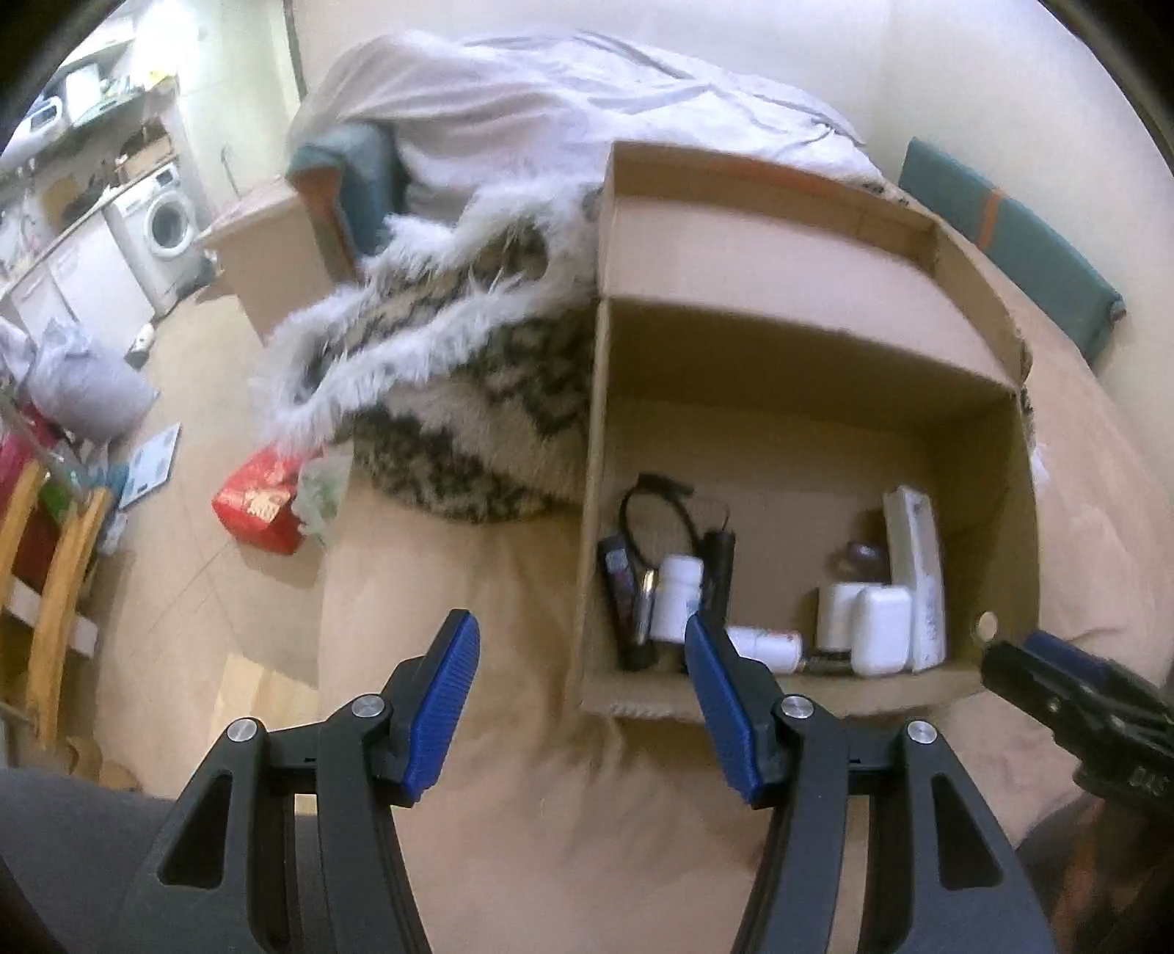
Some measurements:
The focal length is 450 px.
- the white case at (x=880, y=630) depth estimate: 21 cm.
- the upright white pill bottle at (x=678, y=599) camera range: 24 cm.
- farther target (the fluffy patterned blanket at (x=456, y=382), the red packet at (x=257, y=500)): The red packet.
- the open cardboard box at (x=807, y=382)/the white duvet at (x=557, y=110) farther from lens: The white duvet.
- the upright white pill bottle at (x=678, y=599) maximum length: 5 cm.
